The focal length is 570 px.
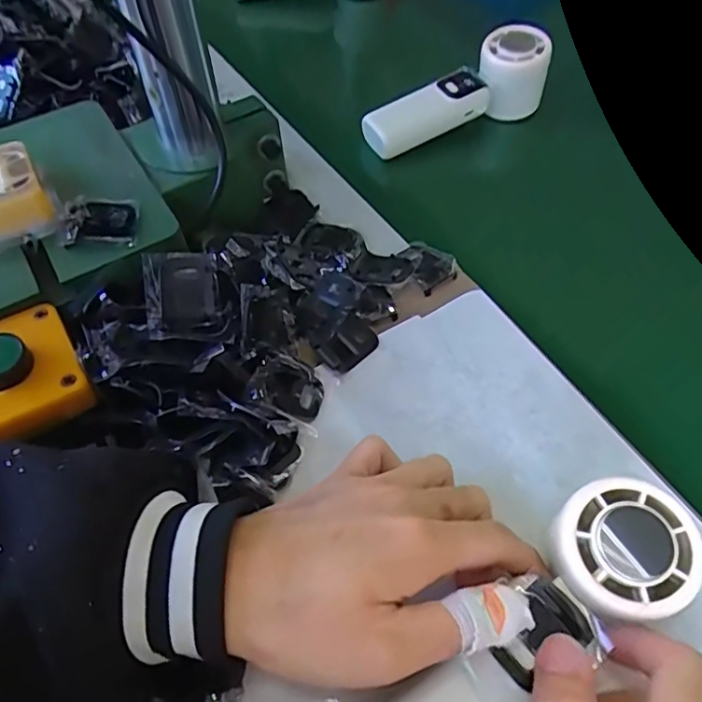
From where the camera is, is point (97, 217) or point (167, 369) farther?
point (97, 217)

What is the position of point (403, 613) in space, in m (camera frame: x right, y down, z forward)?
(0.020, 0.098, 0.212)

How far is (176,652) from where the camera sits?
0.698 ft

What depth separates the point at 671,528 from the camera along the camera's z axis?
0.772 ft

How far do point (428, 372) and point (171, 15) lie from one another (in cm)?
24.5

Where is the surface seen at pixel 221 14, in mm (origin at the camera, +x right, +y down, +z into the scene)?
(-129, -336, 571)

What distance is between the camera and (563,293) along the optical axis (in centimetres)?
63.7

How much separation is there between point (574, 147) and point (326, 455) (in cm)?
40.4

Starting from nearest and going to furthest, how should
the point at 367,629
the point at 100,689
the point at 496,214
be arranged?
the point at 367,629, the point at 100,689, the point at 496,214

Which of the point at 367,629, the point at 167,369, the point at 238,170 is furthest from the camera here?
the point at 238,170

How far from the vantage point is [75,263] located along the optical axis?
1.097ft

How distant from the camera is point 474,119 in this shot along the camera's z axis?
0.483 m

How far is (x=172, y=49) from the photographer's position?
1.067 feet

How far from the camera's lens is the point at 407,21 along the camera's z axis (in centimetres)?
66.9

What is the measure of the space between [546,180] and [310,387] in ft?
1.193

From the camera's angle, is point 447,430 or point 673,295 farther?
point 673,295

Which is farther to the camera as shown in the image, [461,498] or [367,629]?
[461,498]

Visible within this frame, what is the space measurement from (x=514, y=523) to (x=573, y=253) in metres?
0.404

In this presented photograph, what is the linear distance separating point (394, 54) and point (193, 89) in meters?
0.433

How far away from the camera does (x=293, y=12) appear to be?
0.685m

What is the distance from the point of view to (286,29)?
67.7 cm

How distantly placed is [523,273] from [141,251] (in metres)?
0.423

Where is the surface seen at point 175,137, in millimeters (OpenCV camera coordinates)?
(-118, -143, 384)
